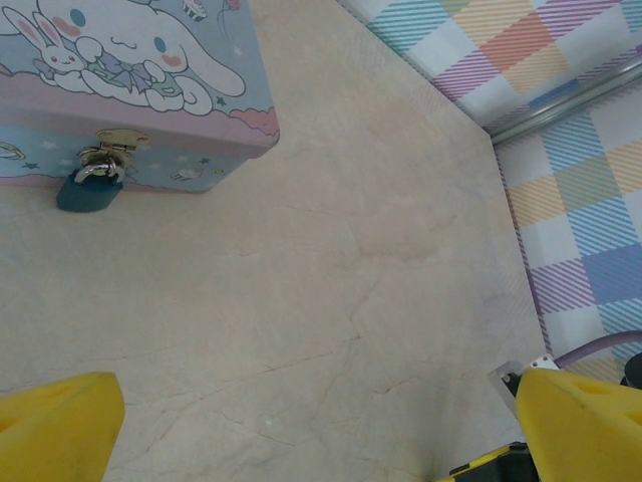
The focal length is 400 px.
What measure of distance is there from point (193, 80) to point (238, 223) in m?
0.11

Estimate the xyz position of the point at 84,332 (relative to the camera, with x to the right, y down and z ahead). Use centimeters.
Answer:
(-11.4, 4.5, 19.3)

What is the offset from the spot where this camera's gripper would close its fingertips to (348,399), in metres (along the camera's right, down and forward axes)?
(0.025, 0.086, 0.211)

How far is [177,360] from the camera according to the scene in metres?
0.22

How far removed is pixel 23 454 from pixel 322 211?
0.984 ft

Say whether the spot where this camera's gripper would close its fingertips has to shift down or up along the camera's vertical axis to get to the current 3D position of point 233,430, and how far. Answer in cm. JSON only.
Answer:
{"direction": "down", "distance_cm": 7.6}

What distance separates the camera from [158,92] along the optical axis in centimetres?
17.6

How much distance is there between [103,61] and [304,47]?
295mm

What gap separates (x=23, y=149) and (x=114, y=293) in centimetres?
8.2

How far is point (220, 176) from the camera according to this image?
24.3 cm

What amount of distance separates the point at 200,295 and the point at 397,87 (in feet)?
1.45

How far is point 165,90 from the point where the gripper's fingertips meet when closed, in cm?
15.2

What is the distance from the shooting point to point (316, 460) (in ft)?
0.87

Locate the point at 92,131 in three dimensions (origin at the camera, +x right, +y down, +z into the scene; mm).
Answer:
(-91, -45, 160)

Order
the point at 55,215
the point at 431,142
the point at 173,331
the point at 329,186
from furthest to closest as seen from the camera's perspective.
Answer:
1. the point at 431,142
2. the point at 329,186
3. the point at 173,331
4. the point at 55,215

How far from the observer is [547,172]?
783mm

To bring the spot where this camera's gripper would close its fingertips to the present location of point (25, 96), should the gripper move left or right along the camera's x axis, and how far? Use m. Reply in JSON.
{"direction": "left", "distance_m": 0.103}

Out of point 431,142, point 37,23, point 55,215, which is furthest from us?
point 431,142

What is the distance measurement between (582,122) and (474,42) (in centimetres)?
30.6

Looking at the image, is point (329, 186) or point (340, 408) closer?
point (340, 408)

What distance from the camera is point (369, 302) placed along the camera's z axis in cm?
35.9

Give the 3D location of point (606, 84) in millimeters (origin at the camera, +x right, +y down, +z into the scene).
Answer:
(529, -286, 708)

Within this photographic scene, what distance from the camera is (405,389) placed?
35.7 cm

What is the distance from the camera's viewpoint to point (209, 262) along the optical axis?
25.5 cm

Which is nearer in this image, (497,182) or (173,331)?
(173,331)

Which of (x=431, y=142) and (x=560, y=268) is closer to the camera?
(x=431, y=142)

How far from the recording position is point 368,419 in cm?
31.2
